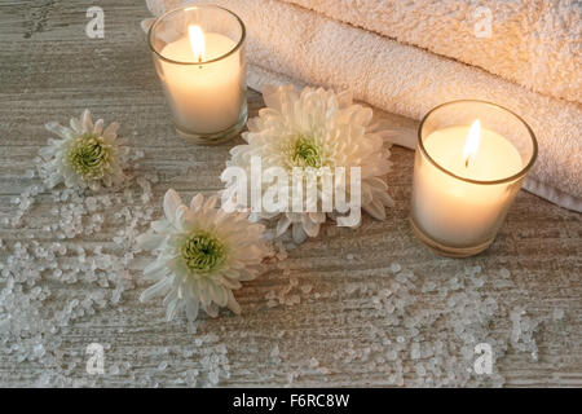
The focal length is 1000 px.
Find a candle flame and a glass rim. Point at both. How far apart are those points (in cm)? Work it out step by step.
Candle flame: pixel (472, 141), depth: about 44.3 cm
Glass rim: pixel (471, 180), depth: about 42.1 cm
Offset across the image: about 1.8 cm
Depth offset = 44.3 - 42.1 = 2.2 cm
Distance = sqrt(offset across the image^2 + depth offset^2) = sqrt(1.8^2 + 2.2^2) = 2.8 cm
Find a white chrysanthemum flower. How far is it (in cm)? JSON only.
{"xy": [314, 149], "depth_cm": 46.2}
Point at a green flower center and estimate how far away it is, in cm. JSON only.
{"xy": [89, 155], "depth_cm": 49.0}
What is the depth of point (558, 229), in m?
0.48
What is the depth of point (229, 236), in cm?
43.9
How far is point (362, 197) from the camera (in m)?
0.47
